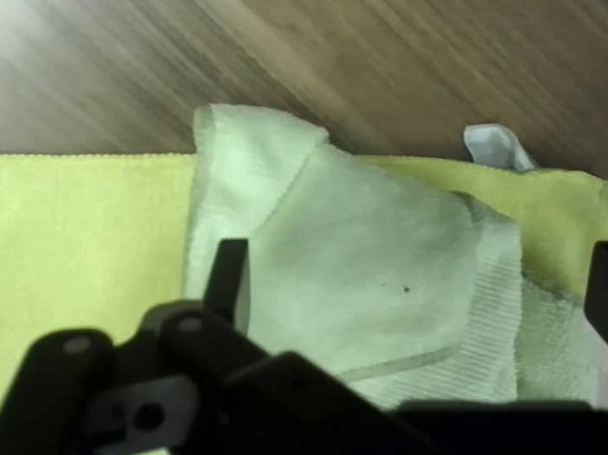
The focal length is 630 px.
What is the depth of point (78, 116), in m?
0.229
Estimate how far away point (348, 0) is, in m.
0.242
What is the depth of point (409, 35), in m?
0.248
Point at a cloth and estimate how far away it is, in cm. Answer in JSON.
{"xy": [385, 258], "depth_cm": 20.2}
